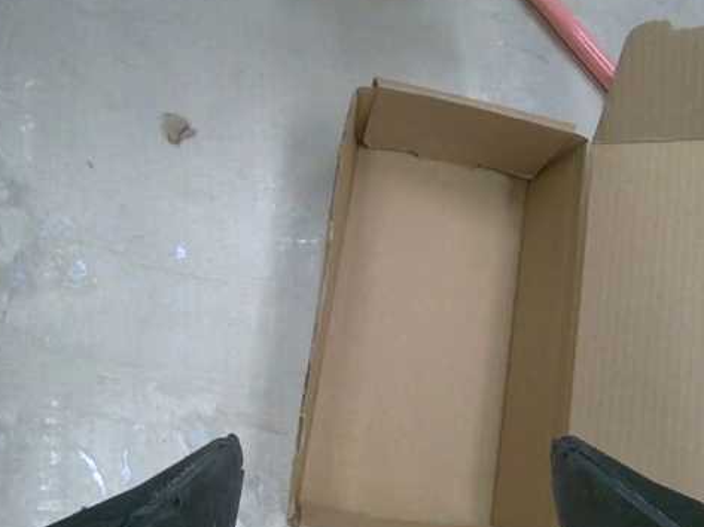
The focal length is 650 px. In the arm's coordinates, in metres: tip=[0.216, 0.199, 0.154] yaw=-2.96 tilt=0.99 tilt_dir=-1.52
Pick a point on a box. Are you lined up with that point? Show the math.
Box: pixel (694, 289)
Where the gripper would land, going straight down: (336, 431)
Error right in the picture ≈ 0.130 m
Error up in the picture ≈ 0.054 m
Picture right, in the arm's axes = (cos(yaw), sin(yaw)) = (cos(-2.96), sin(-2.96)) = (-0.984, -0.181)
Picture up, in the arm's axes = (-sin(yaw), cos(yaw)) = (0.181, -0.984)
Move = error right × picture right + error up × picture up = 0.130 × (-0.984, -0.181) + 0.054 × (0.181, -0.984) = (-0.118, -0.077) m
New position = tip + move = (0.216, 0.199) + (-0.118, -0.077) = (0.098, 0.122) m
Distance to move = √((-0.118)² + (-0.077)²) = 0.141 m
Lined up (within 0.02 m)? 0.141 ≥ 0.02, so no
